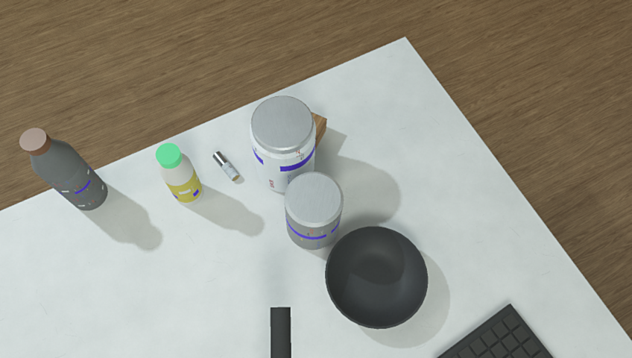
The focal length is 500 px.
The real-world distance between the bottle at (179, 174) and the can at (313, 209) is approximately 17.8 cm.
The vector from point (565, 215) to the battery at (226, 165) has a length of 111.6 cm.
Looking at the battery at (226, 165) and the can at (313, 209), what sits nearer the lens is the can.
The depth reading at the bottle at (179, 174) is 63.8 cm.
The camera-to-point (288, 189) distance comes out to 62.2 cm.
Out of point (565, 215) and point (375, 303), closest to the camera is point (375, 303).
